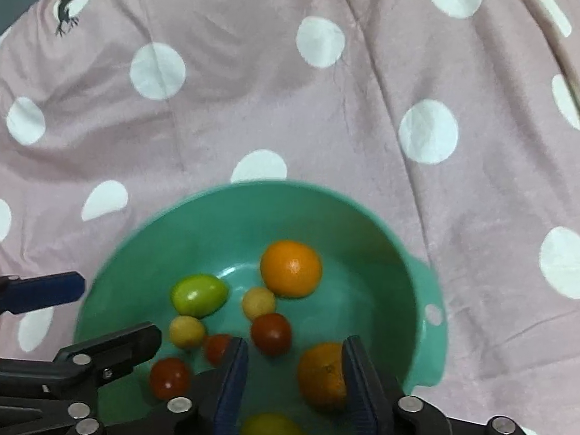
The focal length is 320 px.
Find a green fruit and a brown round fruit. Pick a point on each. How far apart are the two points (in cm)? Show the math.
Green fruit: at (196, 296), depth ≈ 23.1 cm
Brown round fruit: at (271, 331), depth ≈ 20.8 cm
Difference across the image ≈ 6.2 cm
Depth difference = 23.1 − 20.8 = 2.3 cm
Total distance = √(difference across the image² + depth difference²) = √(6.2² + 2.3²) = 6.6 cm
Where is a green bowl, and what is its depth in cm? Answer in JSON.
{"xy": [375, 291], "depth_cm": 20.9}
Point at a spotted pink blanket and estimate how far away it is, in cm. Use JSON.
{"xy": [415, 65], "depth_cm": 28.2}
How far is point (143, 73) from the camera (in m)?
0.286
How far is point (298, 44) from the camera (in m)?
0.313
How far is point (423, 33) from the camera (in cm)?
26.5
